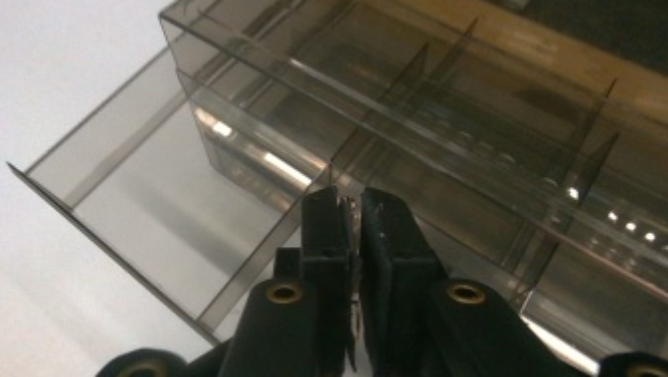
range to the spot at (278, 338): 0.060 metres
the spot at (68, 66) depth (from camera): 0.284 metres
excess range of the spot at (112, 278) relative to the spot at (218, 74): 0.052 metres
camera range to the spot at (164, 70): 0.161 metres
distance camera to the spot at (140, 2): 0.318 metres
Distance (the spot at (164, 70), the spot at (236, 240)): 0.099 metres
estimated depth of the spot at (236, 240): 0.227 metres
